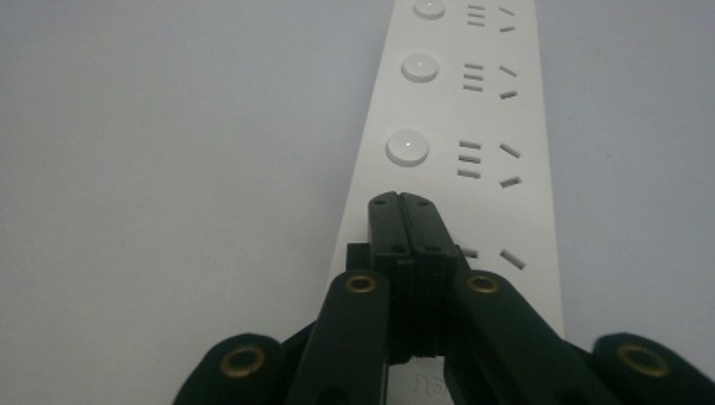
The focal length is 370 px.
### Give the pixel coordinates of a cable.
Not visible.

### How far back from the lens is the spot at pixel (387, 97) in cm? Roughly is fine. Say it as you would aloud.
Fifteen centimetres.

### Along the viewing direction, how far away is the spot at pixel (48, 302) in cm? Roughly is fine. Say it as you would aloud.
Thirteen centimetres.

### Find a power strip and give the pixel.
(471, 108)

